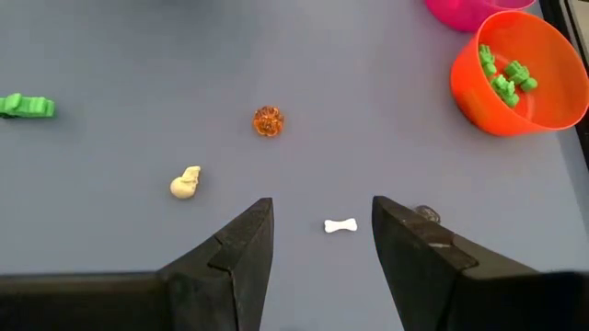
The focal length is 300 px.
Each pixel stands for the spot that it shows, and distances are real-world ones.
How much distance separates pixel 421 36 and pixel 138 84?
0.265 m

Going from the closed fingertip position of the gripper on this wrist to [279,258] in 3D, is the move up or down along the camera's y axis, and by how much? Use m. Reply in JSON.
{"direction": "down", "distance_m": 0.048}

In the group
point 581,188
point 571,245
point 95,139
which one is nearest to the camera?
point 95,139

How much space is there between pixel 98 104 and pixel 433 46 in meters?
0.302

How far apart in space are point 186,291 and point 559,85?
377 millimetres

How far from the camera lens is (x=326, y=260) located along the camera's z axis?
0.710 ft

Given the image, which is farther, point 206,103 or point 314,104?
point 314,104

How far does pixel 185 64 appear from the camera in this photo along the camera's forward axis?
0.233 m

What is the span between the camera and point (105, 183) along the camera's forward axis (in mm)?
197

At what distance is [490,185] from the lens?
0.268 m

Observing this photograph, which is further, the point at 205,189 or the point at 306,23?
the point at 306,23

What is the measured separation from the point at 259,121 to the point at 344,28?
0.429ft

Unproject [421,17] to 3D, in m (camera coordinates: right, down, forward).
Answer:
(0.133, -0.151, 0.306)

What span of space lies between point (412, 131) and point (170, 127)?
0.201 meters

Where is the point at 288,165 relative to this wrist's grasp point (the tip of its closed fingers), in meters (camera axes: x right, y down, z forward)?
(-0.014, -0.018, 0.121)

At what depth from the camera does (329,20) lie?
0.909ft

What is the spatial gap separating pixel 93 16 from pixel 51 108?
8.3 centimetres

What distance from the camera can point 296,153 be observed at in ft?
0.767

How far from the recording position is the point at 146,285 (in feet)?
0.116

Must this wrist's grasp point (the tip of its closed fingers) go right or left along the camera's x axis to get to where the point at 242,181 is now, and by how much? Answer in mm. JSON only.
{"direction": "left", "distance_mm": 47}

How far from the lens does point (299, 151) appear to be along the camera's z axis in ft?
0.771

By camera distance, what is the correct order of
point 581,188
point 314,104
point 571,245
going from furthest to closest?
point 581,188
point 571,245
point 314,104

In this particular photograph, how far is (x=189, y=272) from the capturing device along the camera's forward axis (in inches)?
2.30

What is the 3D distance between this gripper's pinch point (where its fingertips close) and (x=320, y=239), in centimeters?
11.7

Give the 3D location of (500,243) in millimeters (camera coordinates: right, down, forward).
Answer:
(177, 68, 253)

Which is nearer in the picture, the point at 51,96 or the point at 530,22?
the point at 51,96

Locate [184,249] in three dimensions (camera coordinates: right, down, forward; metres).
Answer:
(-0.072, 0.057, 0.197)
